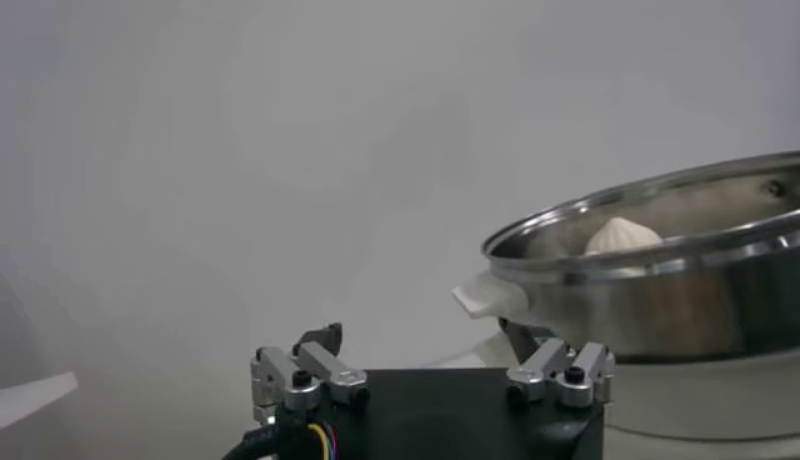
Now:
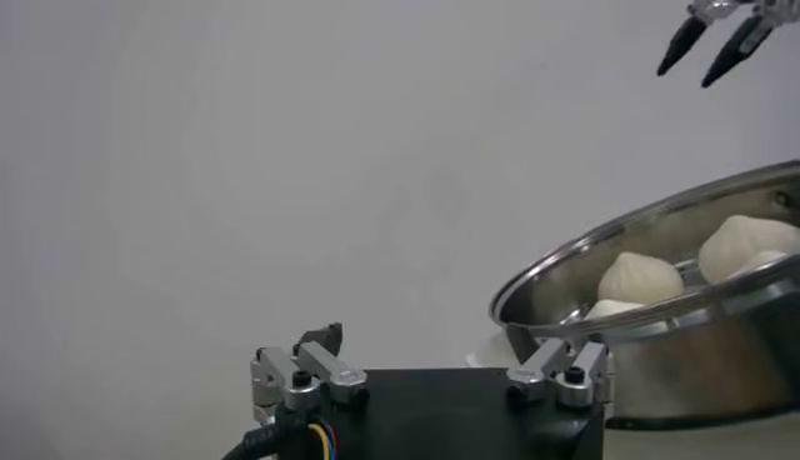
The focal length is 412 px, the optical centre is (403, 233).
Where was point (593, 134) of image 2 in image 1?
[608, 105]
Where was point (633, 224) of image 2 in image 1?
[631, 194]
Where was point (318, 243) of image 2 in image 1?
[320, 170]
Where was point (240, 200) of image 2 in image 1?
[248, 115]
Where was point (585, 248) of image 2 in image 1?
[582, 209]
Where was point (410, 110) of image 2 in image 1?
[432, 50]
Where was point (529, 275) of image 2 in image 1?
[525, 225]
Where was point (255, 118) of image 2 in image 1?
[273, 32]
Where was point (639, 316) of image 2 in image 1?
[621, 259]
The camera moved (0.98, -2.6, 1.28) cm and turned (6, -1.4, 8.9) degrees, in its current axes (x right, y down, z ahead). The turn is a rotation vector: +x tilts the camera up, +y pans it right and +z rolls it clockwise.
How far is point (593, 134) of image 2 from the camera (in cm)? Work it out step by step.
Match in image 1: (608, 105)
Lens distortion: small
With the camera's turn undone = (608, 105) rotated by (-6, 1.4, -8.9) degrees = (596, 120)
Disparity in y = 120 − 134 = -14 px
Pixels from centre = 120 − 233 = -113 px
Depth = (focal length × move down − pixels from centre × move ahead) / disparity = (412 × (-2.6) − (-113) × 1.28) / (-14) = (-1071.2 − (-144.64)) / (-14) = -926.56 / (-14) = 66.2 cm
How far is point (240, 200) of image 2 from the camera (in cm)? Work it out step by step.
Match in image 1: (248, 115)
Lens distortion: small
With the camera's turn undone = (248, 115) rotated by (-6, 1.4, -8.9) degrees = (250, 185)
Disparity in y = 185 − 200 = -15 px
Pixels from centre = 185 − 233 = -48 px
Depth = (focal length × move down − pixels from centre × move ahead) / disparity = (412 × (-2.6) − (-48) × 1.28) / (-15) = (-1071.2 − (-61.44)) / (-15) = -1009.76 / (-15) = 67.3 cm
